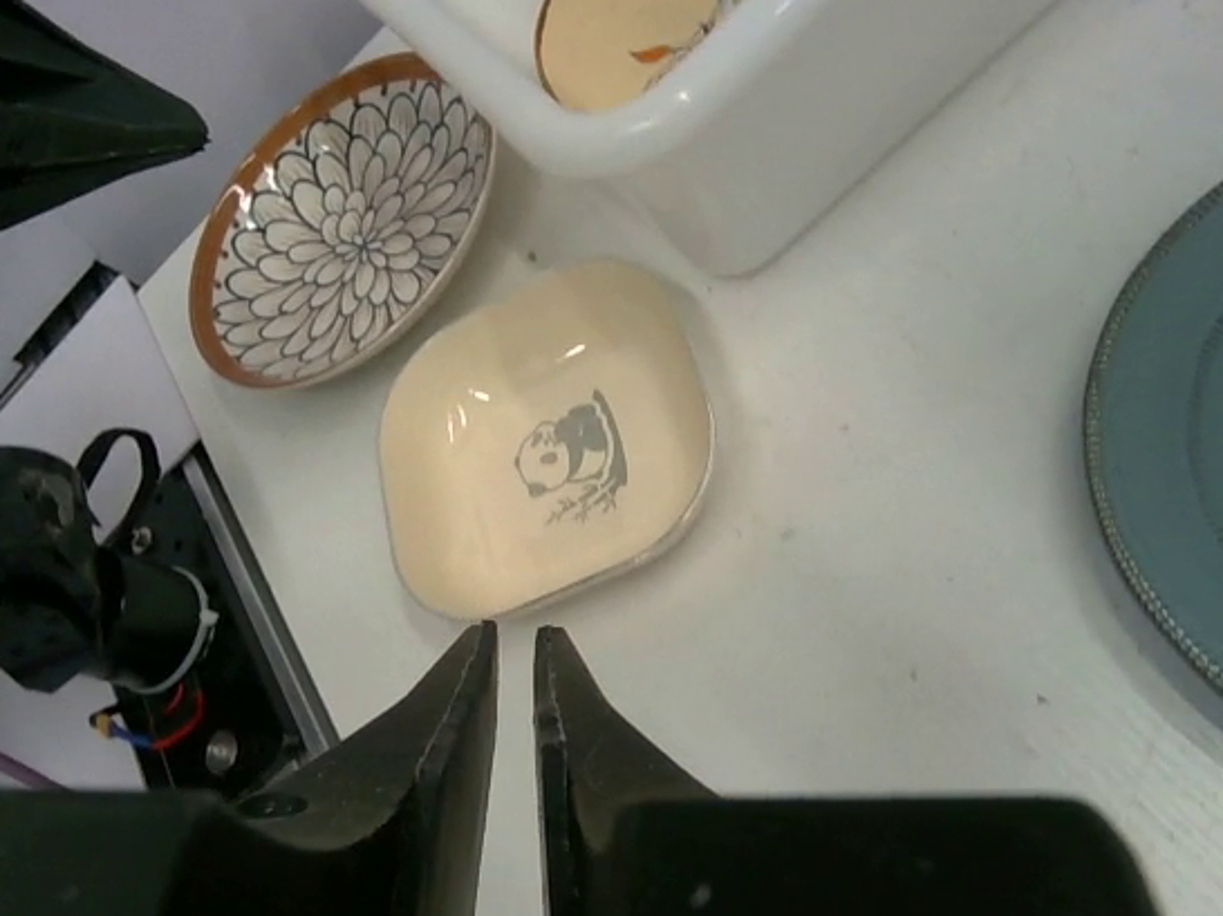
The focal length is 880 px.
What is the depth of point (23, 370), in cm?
64.1
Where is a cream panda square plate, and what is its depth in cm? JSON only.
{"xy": [547, 440], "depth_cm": 38.6}
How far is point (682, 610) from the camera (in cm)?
33.3
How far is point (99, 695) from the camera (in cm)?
48.3
